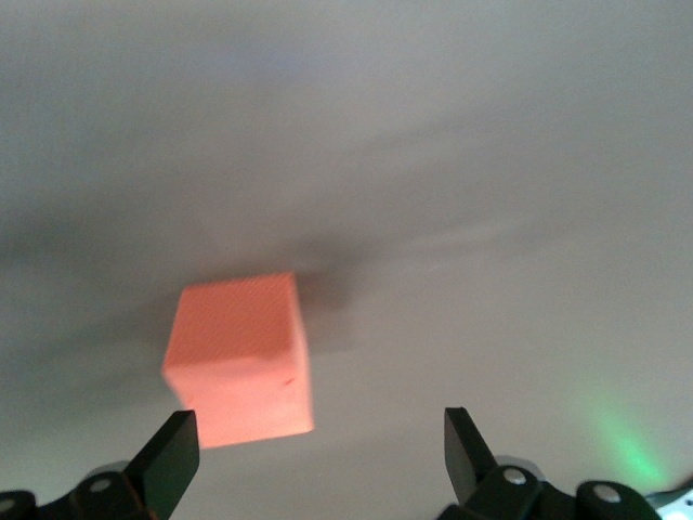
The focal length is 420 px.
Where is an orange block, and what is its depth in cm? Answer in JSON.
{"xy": [236, 356], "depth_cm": 18.0}
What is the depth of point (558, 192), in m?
0.232
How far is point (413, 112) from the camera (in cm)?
19.9
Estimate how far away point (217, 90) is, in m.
0.183
